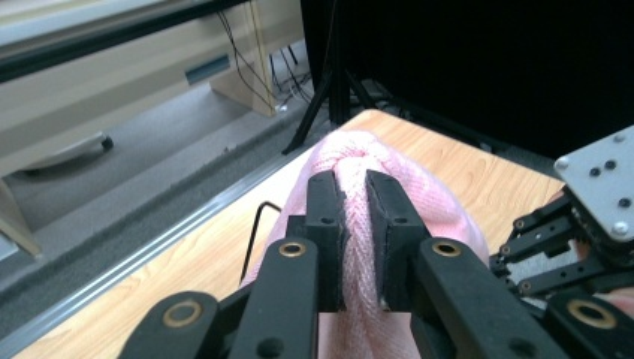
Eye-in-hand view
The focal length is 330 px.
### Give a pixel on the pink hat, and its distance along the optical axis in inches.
x=356, y=240, 3.5 in

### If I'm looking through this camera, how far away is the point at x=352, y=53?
63.8 in

